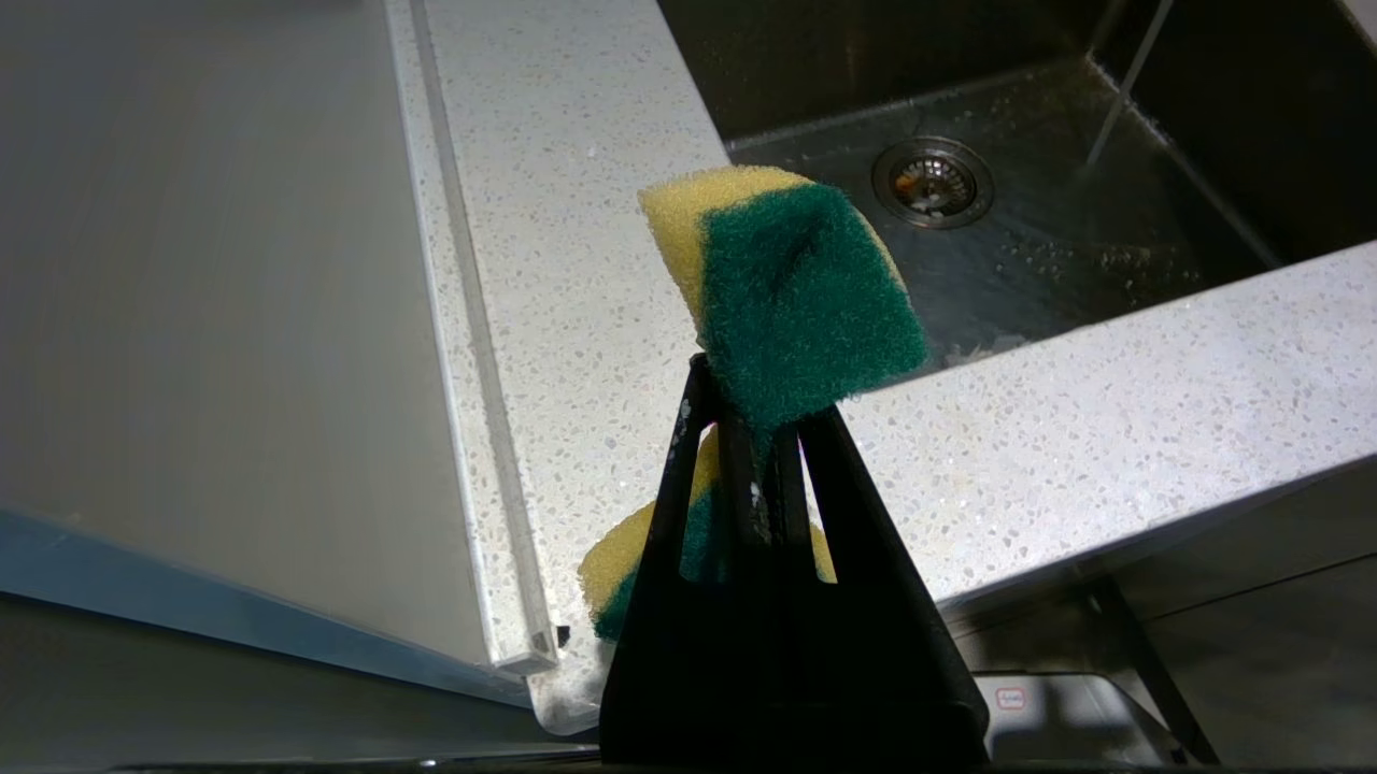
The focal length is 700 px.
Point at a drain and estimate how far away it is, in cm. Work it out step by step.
Pixel: (930, 175)
Endpoints: (872, 183), (992, 183)
Apparent size = 992 - 872 = 120 px
Physical size: about 11.5 cm
Depth = focal length * physical size / apparent size = 700 * 11.5 / 120 = 67.1 cm
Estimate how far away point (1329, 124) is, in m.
0.541
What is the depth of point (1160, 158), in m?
0.674
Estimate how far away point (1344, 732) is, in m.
0.717
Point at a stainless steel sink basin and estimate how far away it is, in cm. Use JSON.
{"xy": [930, 103], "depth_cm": 71.6}
